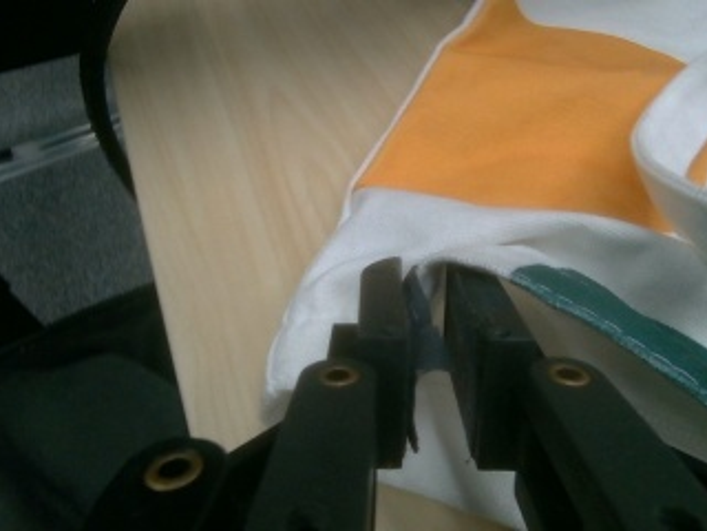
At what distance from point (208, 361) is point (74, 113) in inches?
43.91

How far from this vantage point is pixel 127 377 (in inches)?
9.66

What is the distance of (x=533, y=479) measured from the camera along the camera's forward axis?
71mm

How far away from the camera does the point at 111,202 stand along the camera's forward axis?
0.917m

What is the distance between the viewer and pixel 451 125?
185 mm

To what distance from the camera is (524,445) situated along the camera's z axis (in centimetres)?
7.6

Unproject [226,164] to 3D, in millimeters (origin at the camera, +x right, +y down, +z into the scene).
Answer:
(-50, -40, 192)

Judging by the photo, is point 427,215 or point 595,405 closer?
point 595,405

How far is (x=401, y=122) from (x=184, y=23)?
0.135 metres

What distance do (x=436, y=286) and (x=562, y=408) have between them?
0.228ft

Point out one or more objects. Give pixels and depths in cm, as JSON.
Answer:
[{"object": "white hem", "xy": [529, 237], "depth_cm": 13.9}]

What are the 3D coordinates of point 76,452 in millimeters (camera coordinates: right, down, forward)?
(-129, 87, 230)

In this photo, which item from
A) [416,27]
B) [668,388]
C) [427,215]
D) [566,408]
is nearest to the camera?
[566,408]

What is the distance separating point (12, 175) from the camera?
38.42 inches

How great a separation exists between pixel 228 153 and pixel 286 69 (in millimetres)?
53

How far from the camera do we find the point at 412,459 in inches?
5.05

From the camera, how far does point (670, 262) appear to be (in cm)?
12.5

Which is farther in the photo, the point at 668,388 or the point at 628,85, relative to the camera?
the point at 628,85
